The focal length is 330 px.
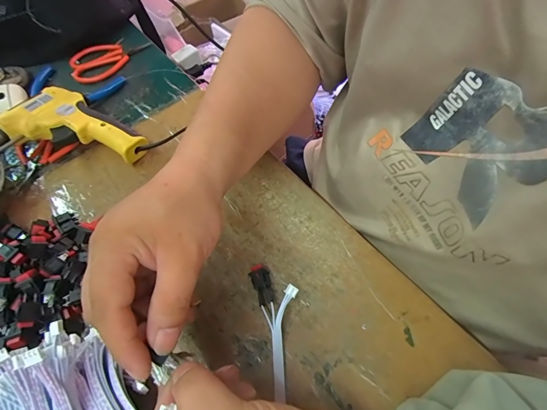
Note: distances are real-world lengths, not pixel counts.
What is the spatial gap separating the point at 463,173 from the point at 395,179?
0.053 metres

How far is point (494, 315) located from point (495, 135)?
5.43 inches

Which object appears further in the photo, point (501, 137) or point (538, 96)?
point (501, 137)

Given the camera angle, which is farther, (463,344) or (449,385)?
(463,344)

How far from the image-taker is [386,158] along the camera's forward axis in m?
0.281

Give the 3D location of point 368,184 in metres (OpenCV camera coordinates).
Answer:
(0.086, -0.019, 0.297)

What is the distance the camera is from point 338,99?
39.0cm

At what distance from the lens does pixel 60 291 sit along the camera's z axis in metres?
0.273

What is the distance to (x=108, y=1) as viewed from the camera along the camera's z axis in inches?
20.73

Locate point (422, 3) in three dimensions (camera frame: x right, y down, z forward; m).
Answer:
(0.090, -0.121, 0.200)

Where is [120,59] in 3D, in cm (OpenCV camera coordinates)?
(-21.9, -20.7, 48.3)

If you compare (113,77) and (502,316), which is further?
(113,77)

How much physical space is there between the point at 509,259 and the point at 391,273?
89 millimetres

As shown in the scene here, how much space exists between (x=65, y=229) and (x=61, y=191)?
2.30 inches

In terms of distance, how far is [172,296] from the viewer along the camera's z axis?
19.5cm

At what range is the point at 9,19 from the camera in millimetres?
494

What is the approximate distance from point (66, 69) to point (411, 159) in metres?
0.494

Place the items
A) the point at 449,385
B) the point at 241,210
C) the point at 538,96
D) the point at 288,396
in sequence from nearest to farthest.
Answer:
the point at 538,96 < the point at 449,385 < the point at 288,396 < the point at 241,210

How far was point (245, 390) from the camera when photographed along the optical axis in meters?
0.208

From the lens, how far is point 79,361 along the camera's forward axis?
239 mm

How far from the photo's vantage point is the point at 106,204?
346 mm

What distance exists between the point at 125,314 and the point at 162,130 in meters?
0.265

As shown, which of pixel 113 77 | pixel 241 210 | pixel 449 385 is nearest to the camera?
pixel 449 385
